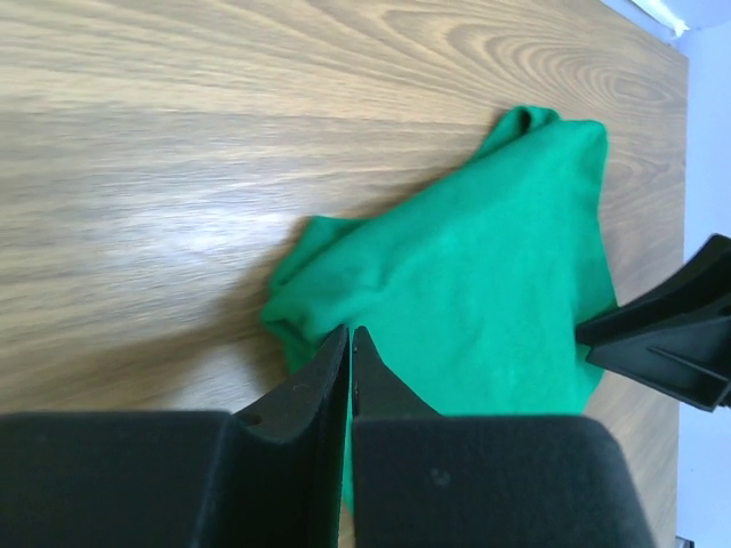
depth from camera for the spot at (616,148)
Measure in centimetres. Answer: Around 39.9cm.
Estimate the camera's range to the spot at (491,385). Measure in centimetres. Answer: About 24.1cm from the camera.
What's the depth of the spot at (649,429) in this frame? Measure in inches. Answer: Depth: 20.8in.
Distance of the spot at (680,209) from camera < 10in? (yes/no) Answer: no
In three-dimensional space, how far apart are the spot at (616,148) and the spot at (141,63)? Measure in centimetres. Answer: 39.8cm or so.
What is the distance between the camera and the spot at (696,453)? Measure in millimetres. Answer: Looks like 635mm.
